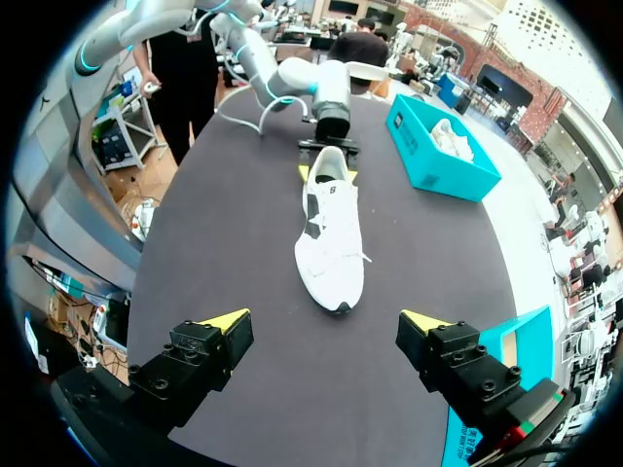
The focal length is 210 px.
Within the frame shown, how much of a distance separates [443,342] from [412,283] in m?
0.347

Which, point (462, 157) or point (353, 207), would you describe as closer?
point (353, 207)

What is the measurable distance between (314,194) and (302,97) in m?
0.616

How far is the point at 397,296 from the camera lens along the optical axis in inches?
14.34

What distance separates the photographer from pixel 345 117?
35.8 centimetres

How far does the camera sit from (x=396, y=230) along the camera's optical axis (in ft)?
1.436

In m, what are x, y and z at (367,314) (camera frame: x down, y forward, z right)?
(0.133, 0.339, 0.073)

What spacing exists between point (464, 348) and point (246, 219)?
0.400m

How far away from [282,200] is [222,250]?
0.534 feet

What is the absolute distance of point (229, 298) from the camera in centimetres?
31.1

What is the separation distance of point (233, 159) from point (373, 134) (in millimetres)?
454

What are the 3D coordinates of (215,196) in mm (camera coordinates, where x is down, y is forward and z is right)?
(-96, 402, -245)

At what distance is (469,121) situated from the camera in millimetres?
3514

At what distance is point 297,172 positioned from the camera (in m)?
0.470

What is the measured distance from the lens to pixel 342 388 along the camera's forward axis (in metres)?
0.270

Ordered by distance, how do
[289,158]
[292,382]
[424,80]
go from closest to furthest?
1. [292,382]
2. [289,158]
3. [424,80]

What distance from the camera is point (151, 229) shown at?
33.3cm

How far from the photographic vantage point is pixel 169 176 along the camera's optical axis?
1.309 m

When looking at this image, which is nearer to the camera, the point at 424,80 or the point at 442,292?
the point at 442,292

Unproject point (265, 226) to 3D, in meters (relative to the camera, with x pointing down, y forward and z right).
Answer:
(-0.025, 0.388, -0.119)

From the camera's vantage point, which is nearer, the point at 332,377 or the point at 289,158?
the point at 332,377

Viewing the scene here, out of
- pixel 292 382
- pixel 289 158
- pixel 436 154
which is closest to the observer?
pixel 292 382

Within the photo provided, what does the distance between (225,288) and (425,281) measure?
39.0 centimetres
